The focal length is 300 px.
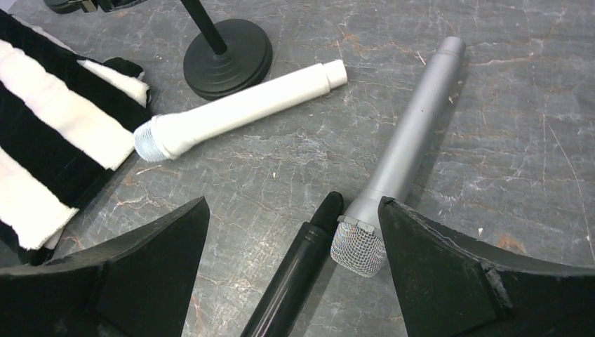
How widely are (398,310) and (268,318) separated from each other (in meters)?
0.10

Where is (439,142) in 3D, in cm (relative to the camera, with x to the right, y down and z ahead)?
(13.3, -2.5, 27.9)

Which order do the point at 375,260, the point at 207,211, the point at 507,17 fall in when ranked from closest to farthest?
the point at 207,211 → the point at 375,260 → the point at 507,17

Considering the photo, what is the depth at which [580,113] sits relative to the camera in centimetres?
25.7

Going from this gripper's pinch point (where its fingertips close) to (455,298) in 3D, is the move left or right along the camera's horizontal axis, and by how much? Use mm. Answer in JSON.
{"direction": "right", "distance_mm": 44}

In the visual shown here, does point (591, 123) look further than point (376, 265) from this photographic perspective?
Yes

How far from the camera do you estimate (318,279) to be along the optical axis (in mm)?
266

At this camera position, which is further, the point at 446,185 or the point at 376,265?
the point at 446,185

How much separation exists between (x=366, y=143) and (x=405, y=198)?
0.07 meters

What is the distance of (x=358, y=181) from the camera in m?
0.29

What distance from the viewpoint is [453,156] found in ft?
0.89

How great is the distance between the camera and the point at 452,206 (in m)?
0.26

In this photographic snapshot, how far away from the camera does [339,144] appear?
0.30m

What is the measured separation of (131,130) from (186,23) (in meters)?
0.18

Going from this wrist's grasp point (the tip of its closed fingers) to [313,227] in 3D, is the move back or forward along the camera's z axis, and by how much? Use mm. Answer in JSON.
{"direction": "forward", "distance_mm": 105}

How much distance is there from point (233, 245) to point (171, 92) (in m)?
0.21

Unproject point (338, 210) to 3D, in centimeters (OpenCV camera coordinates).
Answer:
(3.6, 3.6, 26.0)

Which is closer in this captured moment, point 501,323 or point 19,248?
point 501,323

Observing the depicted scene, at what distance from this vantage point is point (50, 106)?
0.38 m

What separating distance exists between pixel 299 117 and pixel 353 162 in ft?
0.25

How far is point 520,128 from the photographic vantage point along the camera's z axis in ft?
0.87

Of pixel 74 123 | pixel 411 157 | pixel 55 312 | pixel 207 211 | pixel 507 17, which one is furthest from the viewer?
pixel 74 123

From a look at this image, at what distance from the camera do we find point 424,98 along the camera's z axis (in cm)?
26.5

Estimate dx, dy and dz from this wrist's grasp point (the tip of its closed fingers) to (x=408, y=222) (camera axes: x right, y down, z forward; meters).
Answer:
(0.043, 0.003, -0.037)

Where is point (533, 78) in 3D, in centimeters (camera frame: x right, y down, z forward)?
(21.9, -8.4, 27.7)

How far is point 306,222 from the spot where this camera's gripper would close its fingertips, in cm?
11.5

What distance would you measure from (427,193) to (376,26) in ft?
0.64
